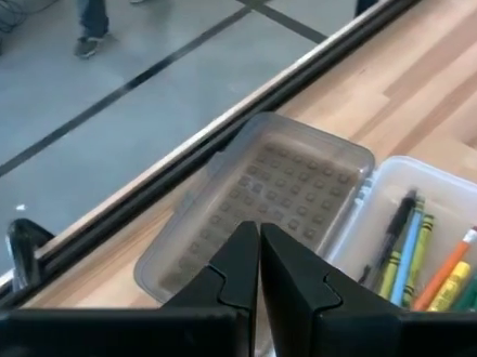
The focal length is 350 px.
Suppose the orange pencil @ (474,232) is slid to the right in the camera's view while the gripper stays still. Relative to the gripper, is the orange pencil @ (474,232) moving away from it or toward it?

away from it

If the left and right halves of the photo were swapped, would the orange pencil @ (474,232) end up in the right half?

no

